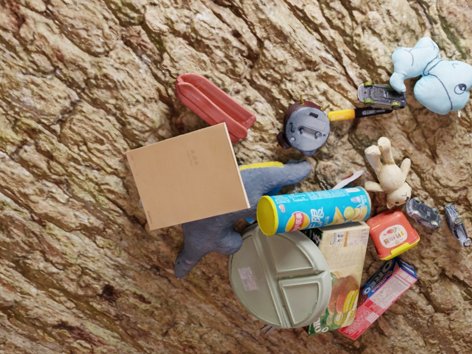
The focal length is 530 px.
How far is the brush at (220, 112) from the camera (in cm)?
89.3
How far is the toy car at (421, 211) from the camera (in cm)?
108.0
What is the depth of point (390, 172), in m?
0.974
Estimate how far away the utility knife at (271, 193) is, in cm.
101.3
